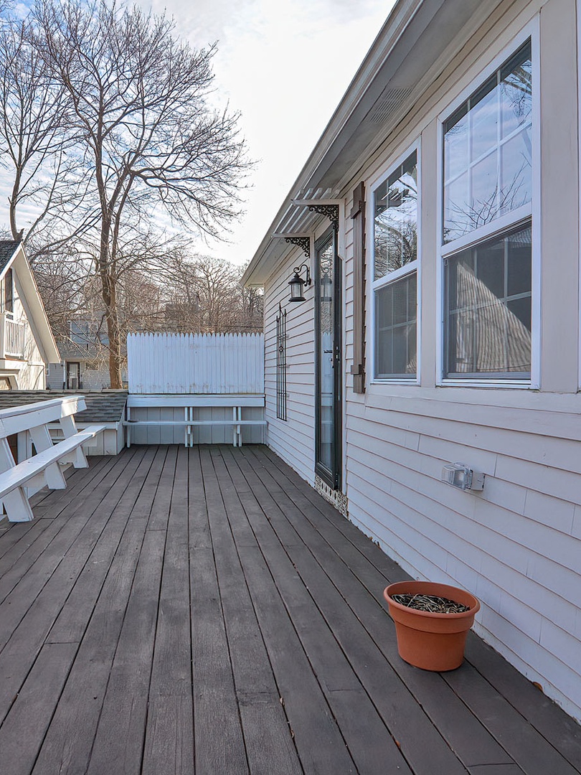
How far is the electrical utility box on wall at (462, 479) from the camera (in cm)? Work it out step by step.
Opposite edges: (442, 469), (484, 485)
Physical size ≈ 19.2 cm
Apparent size = √((484 − 442)² + (485 − 469)²) = 45 px
Focal length ≈ 560 px
Distance from the camera = focal length × physical size / apparent size = 560 × 19.2 / 45 = 238.9 cm
